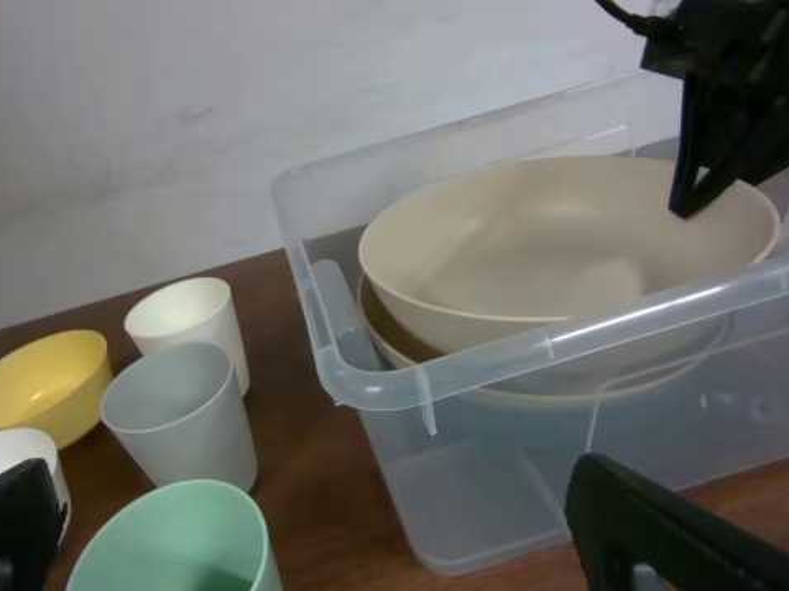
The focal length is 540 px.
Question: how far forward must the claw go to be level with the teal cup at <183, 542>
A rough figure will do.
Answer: about 0.09 metres

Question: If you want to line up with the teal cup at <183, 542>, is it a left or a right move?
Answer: left

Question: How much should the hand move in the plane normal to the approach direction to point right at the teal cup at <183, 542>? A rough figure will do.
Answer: 0.06 metres to the left / 0.13 metres down

